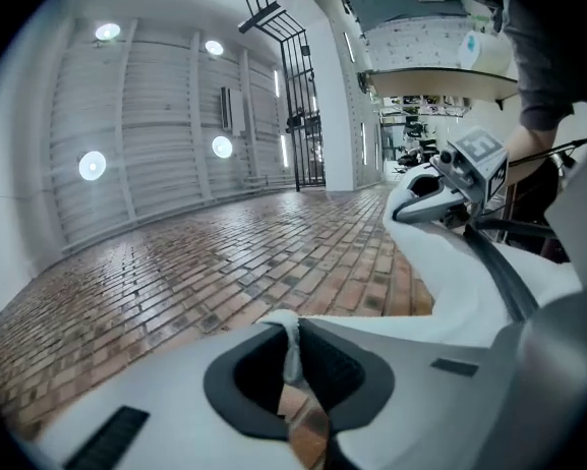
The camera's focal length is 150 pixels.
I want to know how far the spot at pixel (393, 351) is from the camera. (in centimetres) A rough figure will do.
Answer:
Approx. 5 cm.
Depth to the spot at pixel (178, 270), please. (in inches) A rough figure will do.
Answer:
Approx. 22 in.
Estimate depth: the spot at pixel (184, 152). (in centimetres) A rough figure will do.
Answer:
Approx. 317 cm.
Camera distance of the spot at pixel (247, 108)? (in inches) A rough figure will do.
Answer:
Approx. 167 in.
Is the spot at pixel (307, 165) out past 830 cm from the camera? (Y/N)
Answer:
N.
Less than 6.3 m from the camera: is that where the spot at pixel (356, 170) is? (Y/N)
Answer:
Y.
